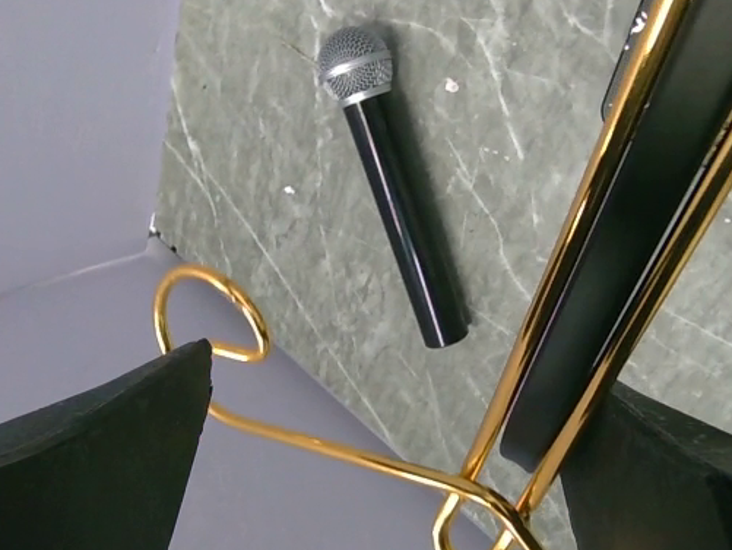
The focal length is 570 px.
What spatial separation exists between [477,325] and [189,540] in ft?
0.97

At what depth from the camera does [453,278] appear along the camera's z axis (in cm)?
43.7

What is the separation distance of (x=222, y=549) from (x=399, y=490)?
0.18 metres

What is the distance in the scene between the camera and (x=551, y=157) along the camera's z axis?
14.10 inches

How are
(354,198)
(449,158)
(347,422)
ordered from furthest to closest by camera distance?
1. (347,422)
2. (354,198)
3. (449,158)

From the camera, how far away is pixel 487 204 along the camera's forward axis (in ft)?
1.31

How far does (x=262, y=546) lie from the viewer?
0.49m

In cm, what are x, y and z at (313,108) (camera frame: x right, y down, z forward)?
(-4.2, -13.3, 46.4)

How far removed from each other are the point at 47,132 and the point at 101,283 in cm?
19.1

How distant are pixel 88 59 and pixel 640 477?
54.0 centimetres

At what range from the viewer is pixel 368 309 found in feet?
1.66

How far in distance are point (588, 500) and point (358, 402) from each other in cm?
46.1

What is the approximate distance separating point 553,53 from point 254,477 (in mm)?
431

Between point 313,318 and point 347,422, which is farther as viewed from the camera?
point 347,422

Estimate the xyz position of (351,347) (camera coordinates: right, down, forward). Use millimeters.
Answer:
(-13, 68, 537)

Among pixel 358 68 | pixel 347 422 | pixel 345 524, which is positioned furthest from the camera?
pixel 347 422

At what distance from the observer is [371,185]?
41.1 centimetres

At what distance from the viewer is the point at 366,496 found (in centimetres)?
54.9

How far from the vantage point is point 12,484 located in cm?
7.5

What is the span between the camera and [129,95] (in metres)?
0.55

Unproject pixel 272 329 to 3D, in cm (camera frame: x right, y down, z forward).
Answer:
(-9.7, 5.7, 60.4)

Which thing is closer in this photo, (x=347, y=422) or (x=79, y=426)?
(x=79, y=426)

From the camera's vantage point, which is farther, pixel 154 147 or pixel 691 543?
pixel 154 147
